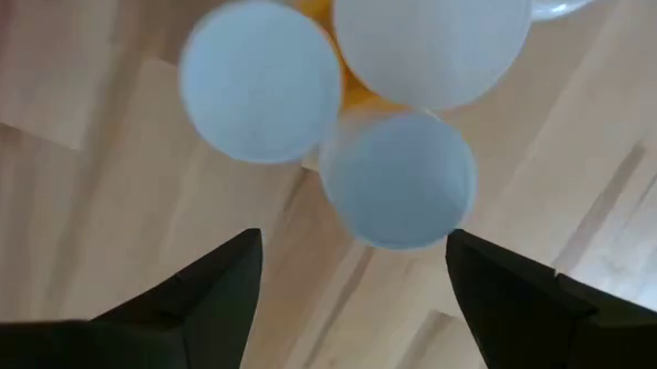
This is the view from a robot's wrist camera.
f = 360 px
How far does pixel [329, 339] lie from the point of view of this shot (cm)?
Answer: 18.7
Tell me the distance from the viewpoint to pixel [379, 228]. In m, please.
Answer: 0.090
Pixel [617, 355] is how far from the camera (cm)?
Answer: 5.2
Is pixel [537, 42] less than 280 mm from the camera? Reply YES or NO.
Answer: YES.
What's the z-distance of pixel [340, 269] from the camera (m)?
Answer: 0.174
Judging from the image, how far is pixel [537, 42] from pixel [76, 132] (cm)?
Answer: 19.4
